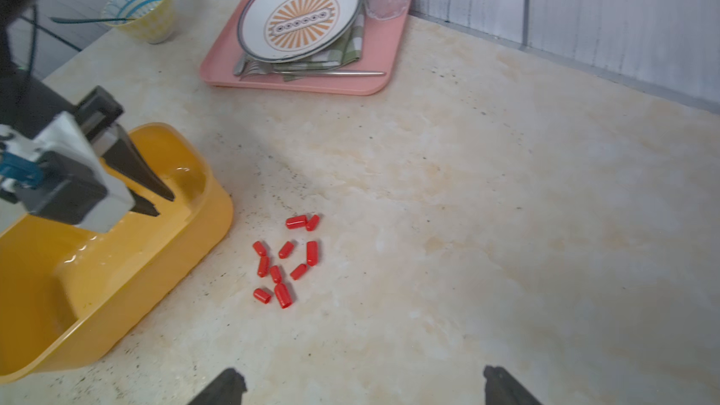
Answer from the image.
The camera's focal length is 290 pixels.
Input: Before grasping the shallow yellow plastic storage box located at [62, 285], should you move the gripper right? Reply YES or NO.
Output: NO.
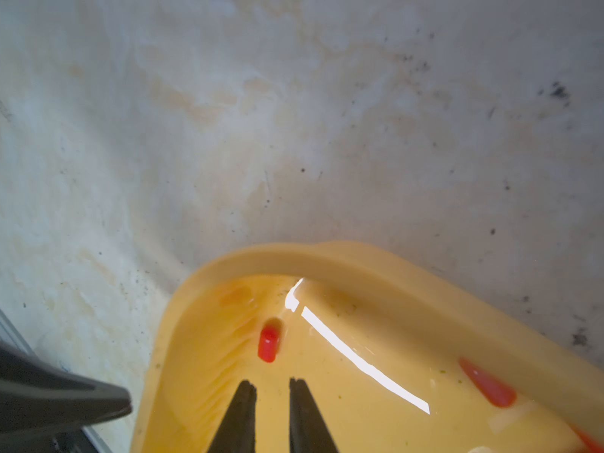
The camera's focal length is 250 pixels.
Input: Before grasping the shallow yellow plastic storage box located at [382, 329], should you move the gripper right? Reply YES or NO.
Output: YES.
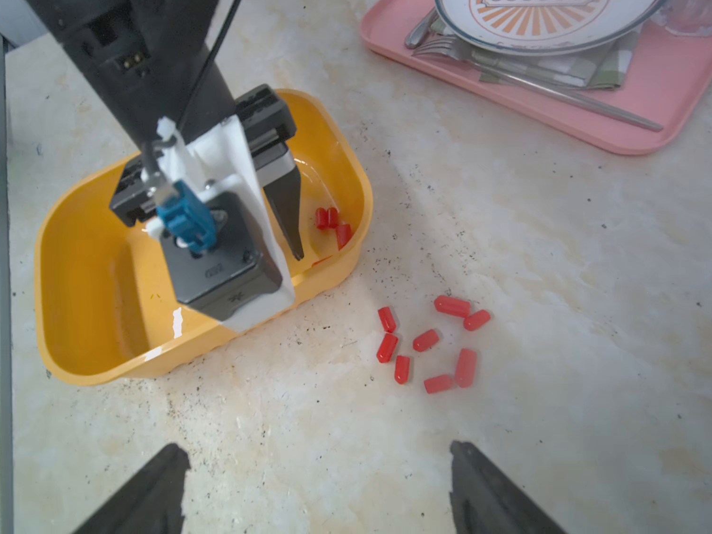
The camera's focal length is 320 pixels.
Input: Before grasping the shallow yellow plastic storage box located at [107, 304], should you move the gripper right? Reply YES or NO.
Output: NO.
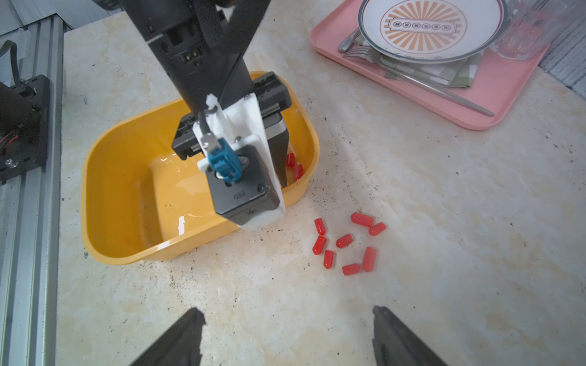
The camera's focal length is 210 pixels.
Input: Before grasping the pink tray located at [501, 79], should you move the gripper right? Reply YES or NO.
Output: YES.
